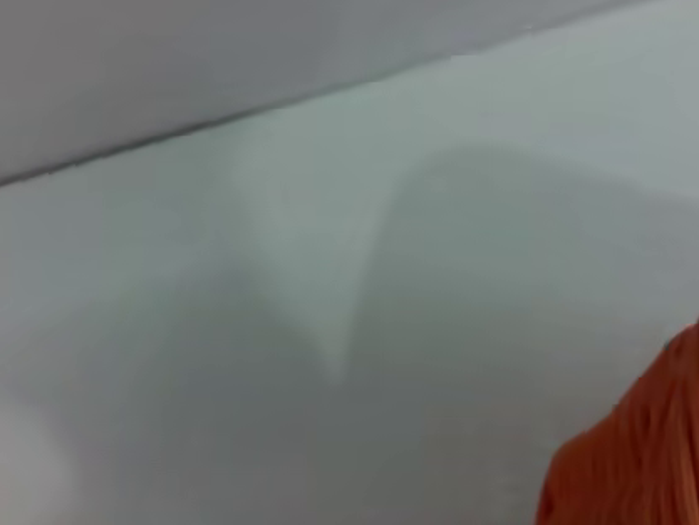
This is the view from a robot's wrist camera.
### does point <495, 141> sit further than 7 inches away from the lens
yes

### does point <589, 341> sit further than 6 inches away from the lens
yes

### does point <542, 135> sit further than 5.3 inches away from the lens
yes

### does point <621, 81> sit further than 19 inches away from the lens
no

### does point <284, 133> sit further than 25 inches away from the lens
no

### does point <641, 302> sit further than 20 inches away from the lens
no

